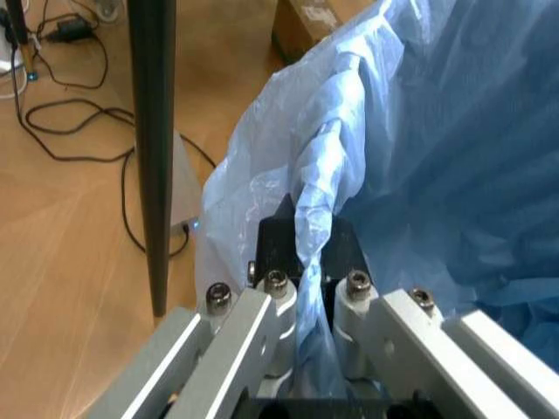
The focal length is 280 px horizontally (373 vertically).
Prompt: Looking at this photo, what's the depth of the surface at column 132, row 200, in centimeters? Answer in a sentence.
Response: Measured from the camera, the surface at column 132, row 200 is 80.3 centimeters away.

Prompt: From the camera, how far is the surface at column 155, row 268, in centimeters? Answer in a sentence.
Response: The estimated depth of the surface at column 155, row 268 from the camera is 50.6 centimeters.

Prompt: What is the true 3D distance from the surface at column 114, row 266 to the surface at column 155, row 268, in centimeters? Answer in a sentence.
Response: The vector from the surface at column 114, row 266 to the surface at column 155, row 268 has a length of 28.7 centimeters.

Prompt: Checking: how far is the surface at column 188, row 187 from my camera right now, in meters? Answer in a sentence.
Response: The surface at column 188, row 187 lies at roughly 0.823 meters from the camera.

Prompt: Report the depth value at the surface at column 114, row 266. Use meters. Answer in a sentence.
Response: In this image, the depth of the surface at column 114, row 266 is roughly 0.716 meters.

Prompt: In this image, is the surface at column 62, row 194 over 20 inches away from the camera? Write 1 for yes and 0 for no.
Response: 1

